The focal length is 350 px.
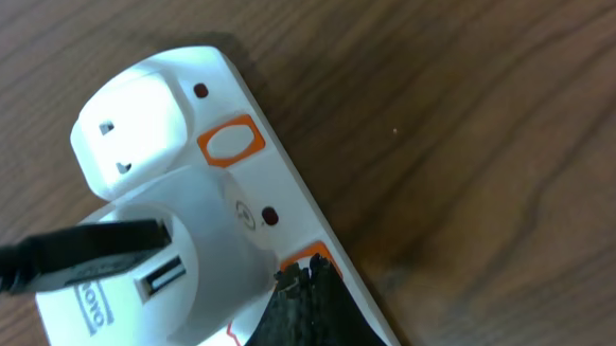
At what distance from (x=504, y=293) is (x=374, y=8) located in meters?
0.124

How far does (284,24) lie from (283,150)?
2.44 inches

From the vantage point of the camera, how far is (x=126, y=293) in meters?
0.090

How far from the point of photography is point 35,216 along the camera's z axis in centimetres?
17.1

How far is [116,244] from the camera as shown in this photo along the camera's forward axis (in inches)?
2.94

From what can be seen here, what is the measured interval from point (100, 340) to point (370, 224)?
96mm

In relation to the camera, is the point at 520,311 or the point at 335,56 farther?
the point at 335,56

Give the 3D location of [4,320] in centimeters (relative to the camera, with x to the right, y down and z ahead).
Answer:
(-15.2, 7.4, 16.8)

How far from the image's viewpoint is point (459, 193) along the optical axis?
5.22 inches

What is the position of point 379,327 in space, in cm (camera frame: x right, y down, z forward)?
(2.4, 5.3, 11.9)

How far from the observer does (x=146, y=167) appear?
0.125 meters

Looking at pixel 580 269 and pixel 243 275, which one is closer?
pixel 243 275

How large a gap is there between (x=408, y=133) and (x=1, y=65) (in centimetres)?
22.5

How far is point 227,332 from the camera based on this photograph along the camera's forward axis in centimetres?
11.9

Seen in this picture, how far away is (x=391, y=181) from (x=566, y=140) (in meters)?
0.065

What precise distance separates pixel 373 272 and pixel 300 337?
7.5 cm

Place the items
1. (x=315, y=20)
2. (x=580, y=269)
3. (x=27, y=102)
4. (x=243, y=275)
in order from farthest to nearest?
(x=27, y=102), (x=315, y=20), (x=580, y=269), (x=243, y=275)

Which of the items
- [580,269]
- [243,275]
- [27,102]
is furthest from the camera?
[27,102]

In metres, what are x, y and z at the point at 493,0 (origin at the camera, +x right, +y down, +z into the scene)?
(0.075, -0.070, 0.138)

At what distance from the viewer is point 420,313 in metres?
0.130

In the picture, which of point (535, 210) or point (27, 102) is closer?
point (535, 210)

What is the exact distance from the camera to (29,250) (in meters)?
0.061

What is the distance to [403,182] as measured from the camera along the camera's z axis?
13.7cm
